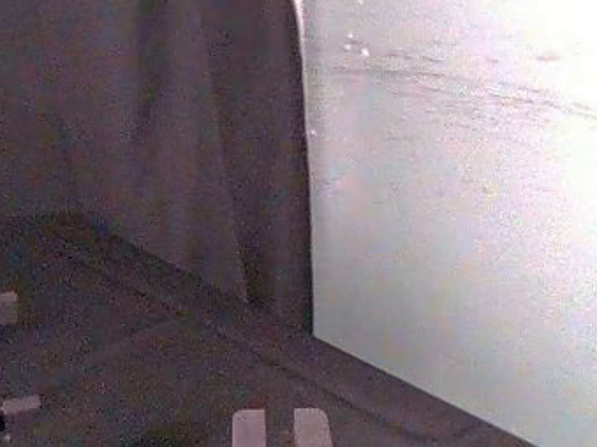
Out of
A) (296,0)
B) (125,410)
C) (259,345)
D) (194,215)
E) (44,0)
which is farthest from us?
(194,215)

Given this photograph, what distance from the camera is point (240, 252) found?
978mm

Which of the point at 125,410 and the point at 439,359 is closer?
the point at 125,410

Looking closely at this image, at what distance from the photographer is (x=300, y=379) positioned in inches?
21.14

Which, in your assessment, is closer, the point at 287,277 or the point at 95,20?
the point at 95,20

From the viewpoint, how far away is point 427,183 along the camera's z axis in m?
0.837

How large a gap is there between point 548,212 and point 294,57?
35.3 centimetres

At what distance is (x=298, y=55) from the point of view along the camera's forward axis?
0.876m

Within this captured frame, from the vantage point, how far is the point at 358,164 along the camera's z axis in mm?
899

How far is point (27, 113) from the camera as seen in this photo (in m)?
0.809

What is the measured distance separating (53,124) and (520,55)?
1.780 feet

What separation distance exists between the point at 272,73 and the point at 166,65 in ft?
0.441

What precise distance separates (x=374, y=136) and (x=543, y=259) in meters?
0.243

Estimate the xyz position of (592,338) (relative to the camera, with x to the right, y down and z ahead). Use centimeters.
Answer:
(30.3, 11.8, 75.9)

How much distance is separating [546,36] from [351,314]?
47.0 centimetres

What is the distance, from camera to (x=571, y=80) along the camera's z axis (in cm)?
68.3

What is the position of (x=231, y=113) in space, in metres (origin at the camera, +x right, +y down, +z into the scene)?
(-0.088, -0.144, 0.900)

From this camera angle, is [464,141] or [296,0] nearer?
[464,141]

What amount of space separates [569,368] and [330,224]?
34.2 centimetres

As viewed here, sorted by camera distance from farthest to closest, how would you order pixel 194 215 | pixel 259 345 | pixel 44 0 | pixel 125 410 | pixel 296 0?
pixel 194 215, pixel 296 0, pixel 44 0, pixel 259 345, pixel 125 410

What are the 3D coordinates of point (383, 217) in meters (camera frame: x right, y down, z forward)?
(0.106, -0.009, 0.899)

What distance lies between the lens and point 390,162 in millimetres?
864

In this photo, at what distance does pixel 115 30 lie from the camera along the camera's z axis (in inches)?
32.05
